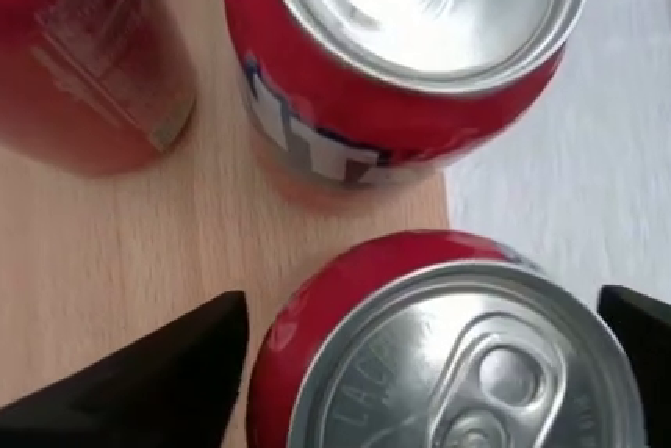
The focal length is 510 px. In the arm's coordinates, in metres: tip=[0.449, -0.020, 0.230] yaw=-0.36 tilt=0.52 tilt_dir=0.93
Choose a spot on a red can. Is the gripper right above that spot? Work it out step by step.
Red can: pixel (462, 400)
Where the gripper would land: (421, 321)
Gap right in the image ≈ -0.004 m
Gap up in the image ≈ -0.009 m
Image right, in the arm's axes = (cos(yaw), sin(yaw)) = (cos(-0.36), sin(-0.36)) = (0.936, -0.352)
Image up, in the arm's axes = (-sin(yaw), cos(yaw)) = (0.352, 0.936)
Move = gap right × image right + gap up × image up = -0.004 × (0.936, -0.352) + (-0.009) × (0.352, 0.936) = (-0.007, -0.007) m
Target = tip + move = (0.449, -0.020) + (-0.007, -0.007) = (0.442, -0.027) m
Length of the move = √((-0.007)² + (-0.007)²) = 0.010 m
Lined up (within 0.02 m)? 0.010 < 0.02, so yes
